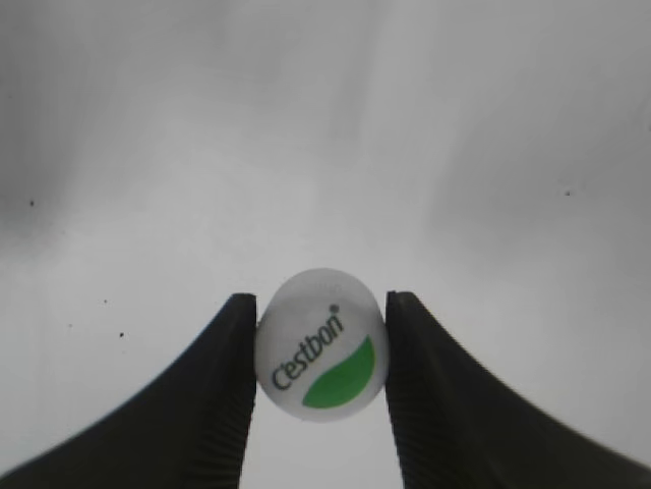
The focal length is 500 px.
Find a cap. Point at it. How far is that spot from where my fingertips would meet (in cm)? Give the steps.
Where the fingertips would meet: at (323, 330), depth ≈ 12.1 cm
Cap: at (320, 344), depth ≈ 10.8 cm
Forward = object depth - fingertip depth = 10.8 - 12.1 = -1.3 cm
Right of the fingertips ≈ 0.0 cm
Down from the fingertips ≈ 0.0 cm
Straight-line distance = √(forward² + right² + down²) = √((-1.3)² + 0.0² + 0.0²) = 1.3 cm
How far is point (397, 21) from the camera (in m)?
0.143
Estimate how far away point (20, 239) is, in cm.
18.9
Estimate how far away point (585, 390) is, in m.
0.169
